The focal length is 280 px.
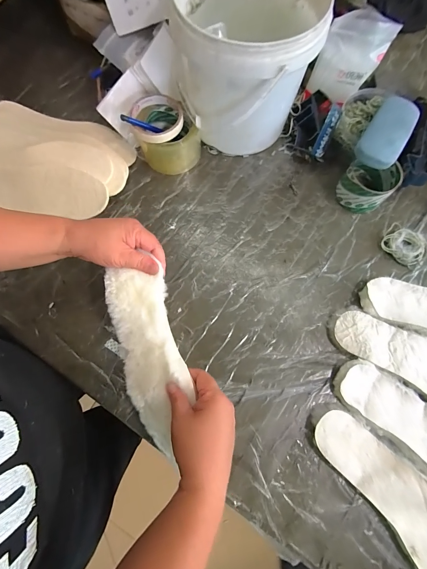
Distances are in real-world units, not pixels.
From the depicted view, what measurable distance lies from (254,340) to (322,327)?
0.11 metres

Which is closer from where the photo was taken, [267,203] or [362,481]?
[362,481]

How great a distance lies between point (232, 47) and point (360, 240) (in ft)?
1.12

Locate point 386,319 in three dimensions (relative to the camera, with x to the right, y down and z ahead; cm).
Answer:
(26.1, 5.2, 41.7)

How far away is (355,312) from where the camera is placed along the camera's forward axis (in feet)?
1.38

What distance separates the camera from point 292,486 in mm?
370

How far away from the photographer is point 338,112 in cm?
45.7

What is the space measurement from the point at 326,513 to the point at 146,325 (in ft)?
1.12

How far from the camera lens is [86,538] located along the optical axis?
0.38 m

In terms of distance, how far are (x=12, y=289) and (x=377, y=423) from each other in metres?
0.58

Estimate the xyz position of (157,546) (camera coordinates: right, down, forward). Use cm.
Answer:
(-5.1, 23.7, 25.0)

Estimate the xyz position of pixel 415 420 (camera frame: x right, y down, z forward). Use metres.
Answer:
(0.274, 0.186, 0.376)

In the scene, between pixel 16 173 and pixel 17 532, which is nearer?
pixel 17 532

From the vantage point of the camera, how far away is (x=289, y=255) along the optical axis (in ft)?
1.52

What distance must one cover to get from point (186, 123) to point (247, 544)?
4.266 ft

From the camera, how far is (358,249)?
0.47 metres

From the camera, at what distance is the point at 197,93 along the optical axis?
43.1 centimetres

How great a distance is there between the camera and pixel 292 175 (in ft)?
1.66

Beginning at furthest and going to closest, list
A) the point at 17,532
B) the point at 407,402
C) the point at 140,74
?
the point at 140,74
the point at 407,402
the point at 17,532

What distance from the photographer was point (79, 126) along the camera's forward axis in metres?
0.51

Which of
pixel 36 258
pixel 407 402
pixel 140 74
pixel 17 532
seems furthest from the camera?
pixel 140 74

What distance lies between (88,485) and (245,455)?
24.3cm

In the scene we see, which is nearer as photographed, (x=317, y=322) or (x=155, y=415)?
(x=155, y=415)
